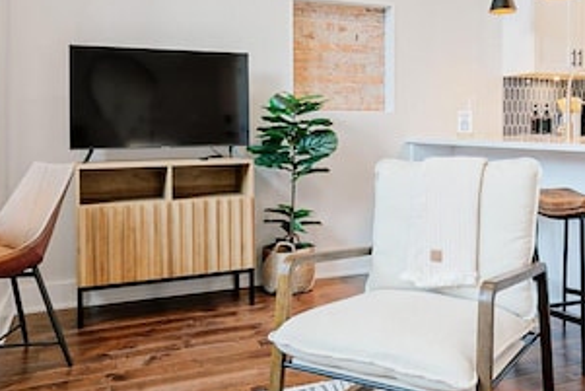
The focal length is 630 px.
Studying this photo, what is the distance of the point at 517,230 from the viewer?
216cm

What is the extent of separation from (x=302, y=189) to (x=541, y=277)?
2521 mm

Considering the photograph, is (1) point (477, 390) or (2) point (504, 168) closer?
(1) point (477, 390)

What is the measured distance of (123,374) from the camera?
9.68 ft

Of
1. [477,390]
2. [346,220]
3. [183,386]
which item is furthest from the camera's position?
[346,220]

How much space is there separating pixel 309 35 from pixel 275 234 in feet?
4.87

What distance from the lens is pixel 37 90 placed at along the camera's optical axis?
3.96m

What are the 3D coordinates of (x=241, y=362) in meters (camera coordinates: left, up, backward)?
(0.22, -0.76, -3.04)

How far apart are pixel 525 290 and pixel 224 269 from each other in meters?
2.21

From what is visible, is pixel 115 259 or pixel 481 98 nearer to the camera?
pixel 115 259

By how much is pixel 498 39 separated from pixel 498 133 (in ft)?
2.60

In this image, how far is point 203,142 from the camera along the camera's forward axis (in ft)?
13.4

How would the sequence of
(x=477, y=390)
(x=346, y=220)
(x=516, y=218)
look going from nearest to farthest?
(x=477, y=390)
(x=516, y=218)
(x=346, y=220)

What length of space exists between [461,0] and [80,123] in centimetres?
306

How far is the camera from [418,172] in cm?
238

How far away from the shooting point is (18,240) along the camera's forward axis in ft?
10.2

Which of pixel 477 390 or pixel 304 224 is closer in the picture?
pixel 477 390

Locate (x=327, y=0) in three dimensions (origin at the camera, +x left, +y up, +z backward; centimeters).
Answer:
(-26, 144, -454)

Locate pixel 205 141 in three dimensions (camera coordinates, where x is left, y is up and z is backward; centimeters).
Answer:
(54, 36, -407)

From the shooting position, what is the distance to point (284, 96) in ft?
13.3

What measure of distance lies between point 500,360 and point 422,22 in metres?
3.49

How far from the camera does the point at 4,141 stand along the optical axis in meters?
3.80

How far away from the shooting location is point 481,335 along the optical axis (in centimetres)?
174
